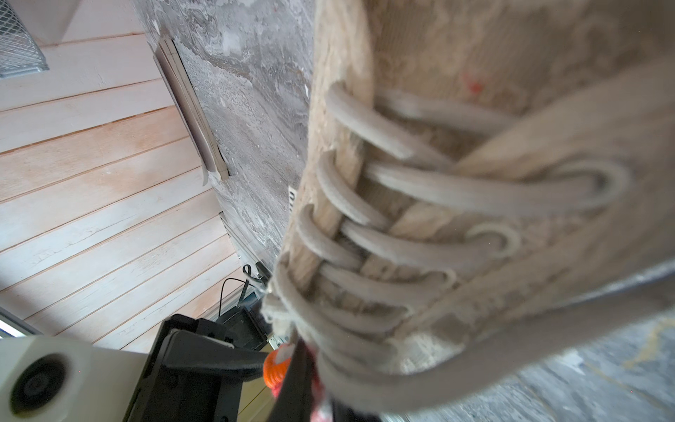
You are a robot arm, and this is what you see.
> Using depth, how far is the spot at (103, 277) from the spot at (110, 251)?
0.065 m
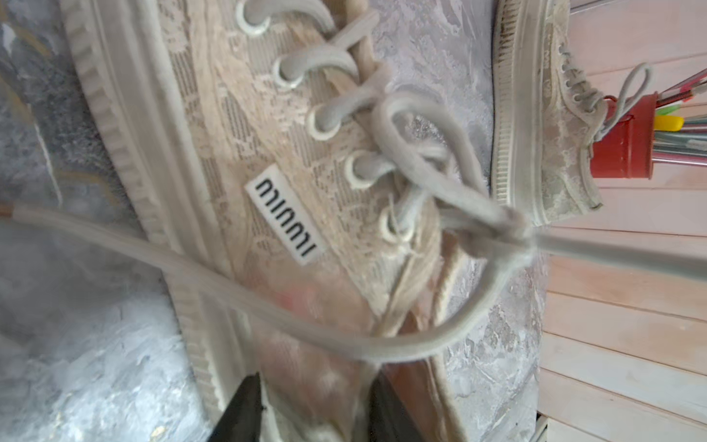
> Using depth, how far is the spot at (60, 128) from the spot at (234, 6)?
0.062 m
